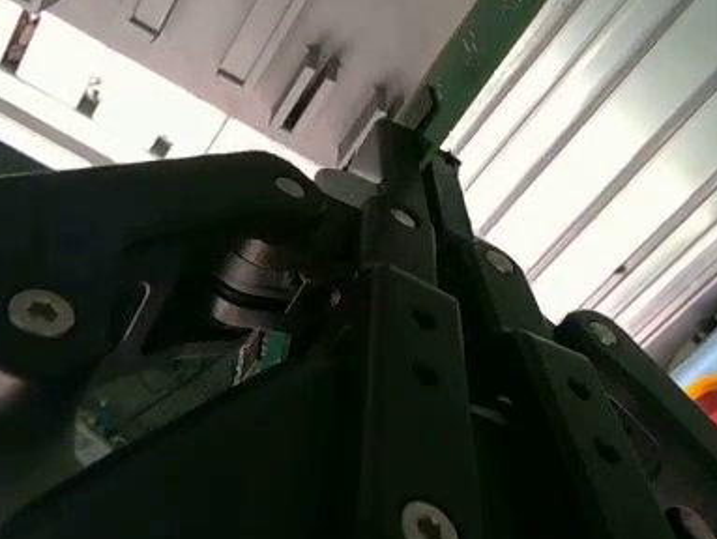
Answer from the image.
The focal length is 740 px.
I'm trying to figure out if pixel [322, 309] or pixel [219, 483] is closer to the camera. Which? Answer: Pixel [219, 483]
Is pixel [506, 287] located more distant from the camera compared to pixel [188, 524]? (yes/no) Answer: Yes
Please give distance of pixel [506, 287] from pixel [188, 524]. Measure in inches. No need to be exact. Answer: ~3 inches
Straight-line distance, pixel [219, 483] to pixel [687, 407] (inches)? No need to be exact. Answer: ~3 inches
